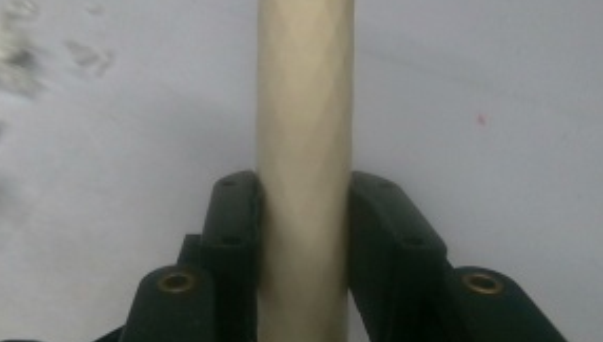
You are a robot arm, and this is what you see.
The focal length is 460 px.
Figure out the depth difference between the point at (x=601, y=193) and the closer point at (x=469, y=340)
Answer:
approximately 10.5 centimeters
Length of the straight line joining the point at (x=431, y=256) and the point at (x=247, y=5)?
Answer:
approximately 16.9 centimeters
How far does the camera sit from the point at (x=553, y=243)?
Answer:
approximately 15.7 centimeters
Tell me which of the point at (x=247, y=5) and the point at (x=431, y=256) sits nearer to the lens.
Answer:
the point at (x=431, y=256)
From where this photo was taken, how far away is the point at (x=526, y=281)?
Answer:
approximately 14.9 centimeters
Camera distance of the point at (x=513, y=307)?
Answer:
approximately 6.8 centimeters
What is the true 3D distance from the point at (x=601, y=193) to the point at (x=553, y=243)?
Answer:
approximately 2.9 centimeters
